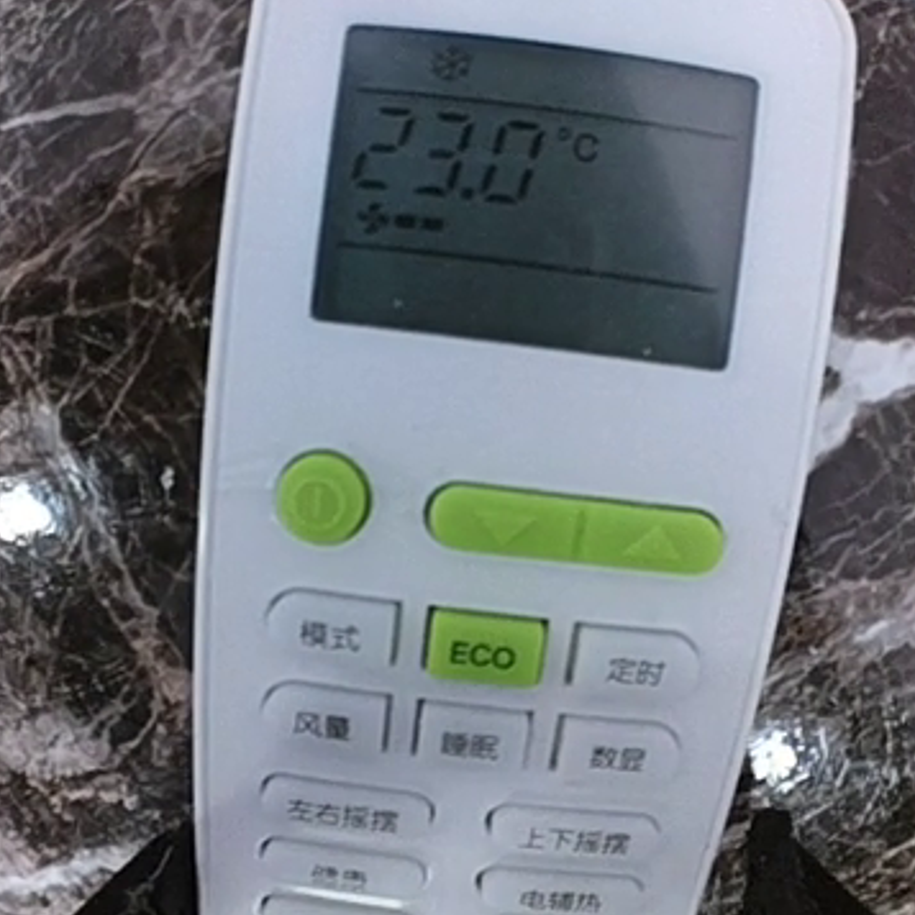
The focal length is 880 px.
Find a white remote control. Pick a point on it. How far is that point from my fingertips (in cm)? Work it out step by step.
Where the fingertips would meet: at (475, 885), depth: about 9.4 cm
White remote control: at (529, 265), depth: about 7.4 cm
Forward = object depth - fingertip depth = 7.4 - 9.4 = -2.0 cm
Right of the fingertips: about 0.4 cm
Down from the fingertips: about -6.7 cm
Distance = sqrt(forward^2 + right^2 + down^2) = sqrt((-2.0)^2 + 0.4^2 + (-6.7)^2) = 7.0 cm
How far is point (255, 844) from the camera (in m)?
0.08
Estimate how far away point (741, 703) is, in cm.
7.9
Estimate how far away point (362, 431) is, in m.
0.08
